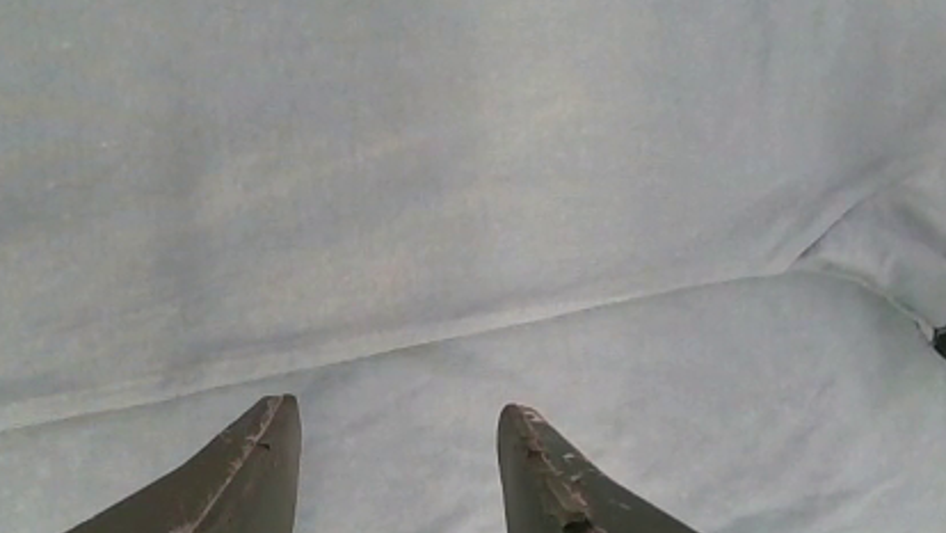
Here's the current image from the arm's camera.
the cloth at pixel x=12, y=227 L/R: left
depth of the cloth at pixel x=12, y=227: 261 millimeters
